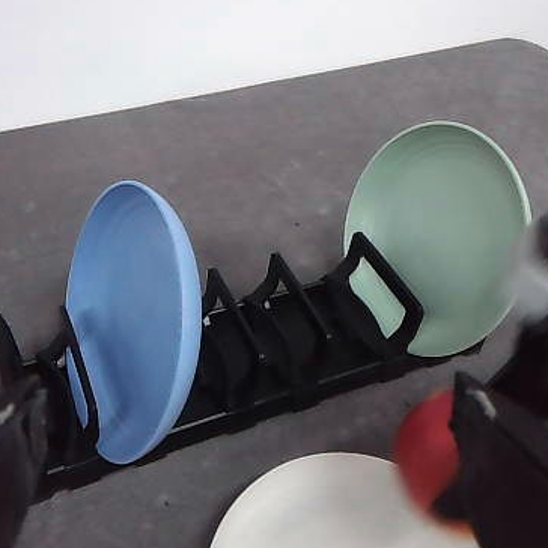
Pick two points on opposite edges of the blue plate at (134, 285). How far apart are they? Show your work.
Physical size: about 19.0 cm
Edges: (109, 187), (164, 435)
Apparent size = sqrt((164 - 109)^2 + (435 - 187)^2) = 254 px
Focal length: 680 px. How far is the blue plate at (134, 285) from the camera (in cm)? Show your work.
Distance = focal length * physical size / apparent size = 680 * 19.0 / 254 = 50.9 cm
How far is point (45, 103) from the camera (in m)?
0.838
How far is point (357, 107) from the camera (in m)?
0.936
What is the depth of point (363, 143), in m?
0.871
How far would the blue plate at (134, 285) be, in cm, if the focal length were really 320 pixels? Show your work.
Distance = focal length * physical size / apparent size = 320 * 19.0 / 254 = 23.9 cm
